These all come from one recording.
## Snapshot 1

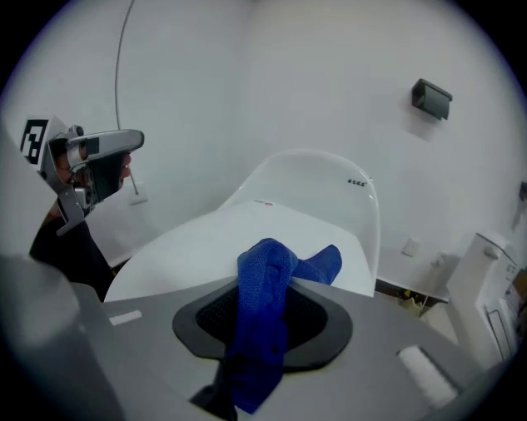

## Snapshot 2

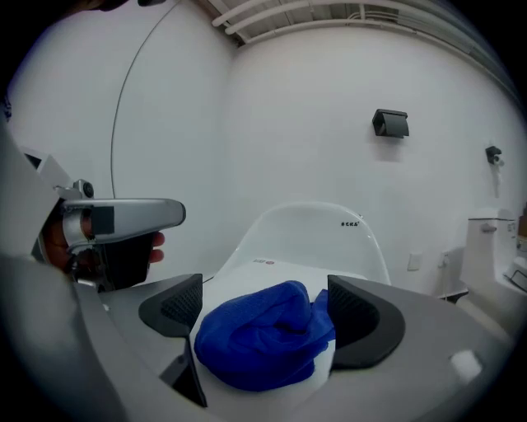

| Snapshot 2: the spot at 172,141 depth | 55.9 cm. |
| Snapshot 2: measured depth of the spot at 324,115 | 54.1 cm. |
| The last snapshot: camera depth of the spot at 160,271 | 51.3 cm. |
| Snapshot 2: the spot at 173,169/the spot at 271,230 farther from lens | The spot at 173,169. |
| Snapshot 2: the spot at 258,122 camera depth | 70.7 cm. |
